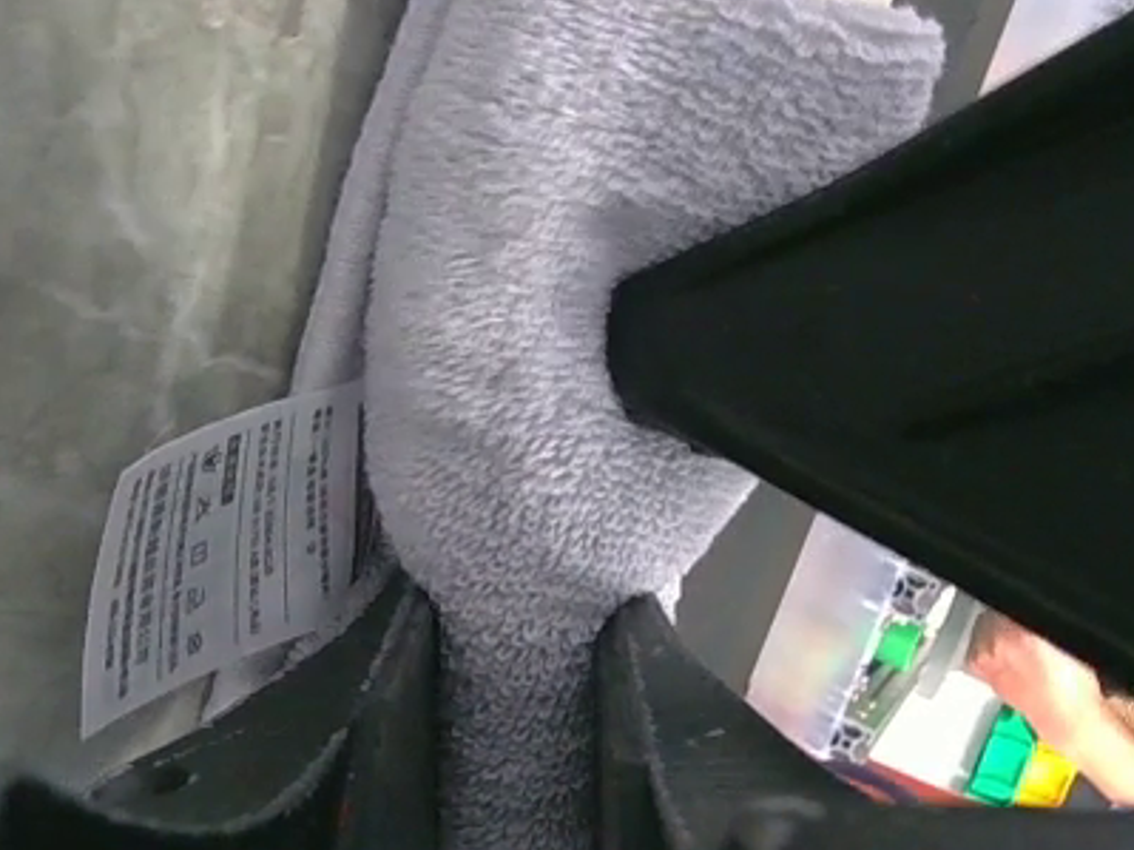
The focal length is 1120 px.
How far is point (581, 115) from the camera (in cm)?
12.1
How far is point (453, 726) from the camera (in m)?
0.137
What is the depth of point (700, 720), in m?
0.092
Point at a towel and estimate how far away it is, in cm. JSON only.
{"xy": [606, 89], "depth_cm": 12.1}
